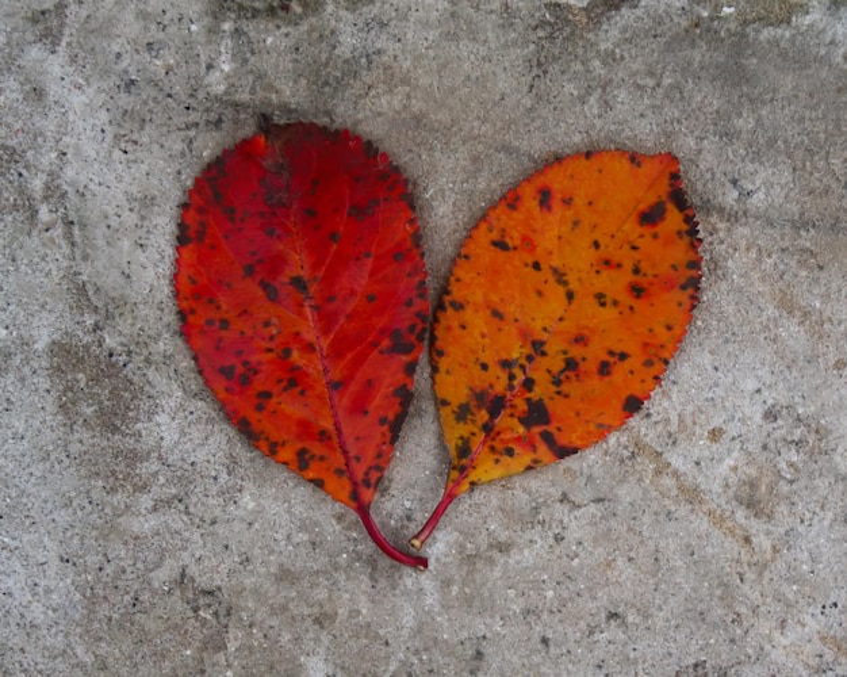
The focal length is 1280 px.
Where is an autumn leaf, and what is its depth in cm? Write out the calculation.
Pixel: (309, 305)
Edge pixels: (276, 126), (386, 553)
Span in pixels = √((386 − 276)² + (553 − 126)²) = 441 px
Actual span ≈ 6.9 cm
Depth = focal length × actual span / span in pixels = 1280 × 6.9 / 441 = 20.0 cm
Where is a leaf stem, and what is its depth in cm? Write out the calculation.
Pixel: (387, 544)
Edge pixels: (357, 511), (424, 570)
Span in pixels = √((424 − 357)² + (570 − 511)²) = 89 px
Actual span ≈ 1.4 cm
Depth = focal length × actual span / span in pixels = 1280 × 1.4 / 89 = 20.1 cm
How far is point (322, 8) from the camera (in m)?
0.205
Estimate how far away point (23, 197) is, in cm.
20.3
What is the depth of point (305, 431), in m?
0.201
